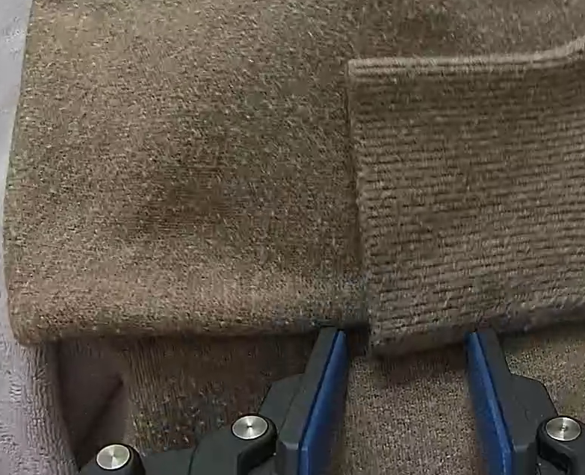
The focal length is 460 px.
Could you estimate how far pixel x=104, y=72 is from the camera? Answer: Close to 135 millimeters.
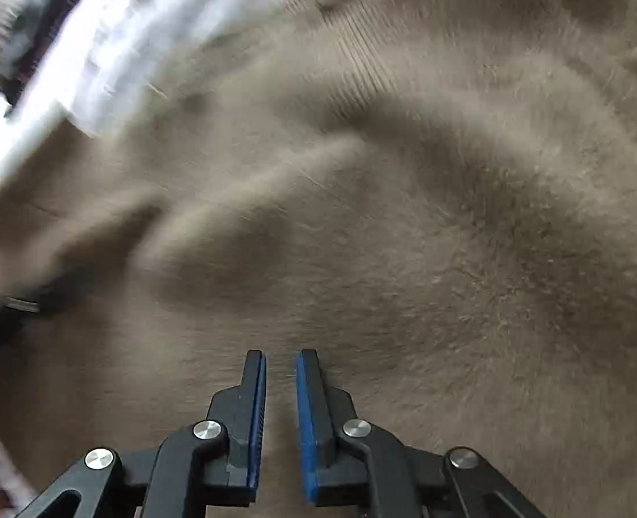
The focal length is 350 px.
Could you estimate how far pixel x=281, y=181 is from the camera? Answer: Close to 150 millimeters.
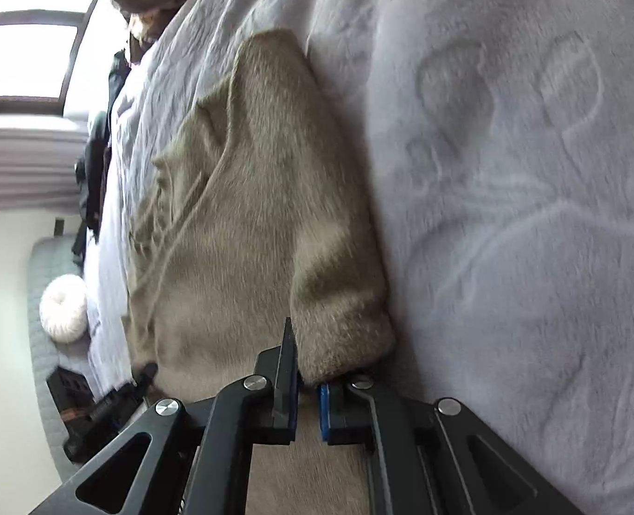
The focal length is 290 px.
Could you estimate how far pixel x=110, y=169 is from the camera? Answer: Close to 586 millimeters.
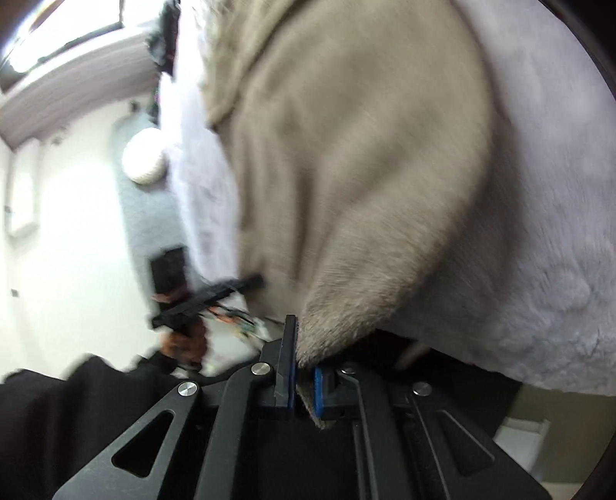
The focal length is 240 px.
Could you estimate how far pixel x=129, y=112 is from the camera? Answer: Close to 1261 millimeters.
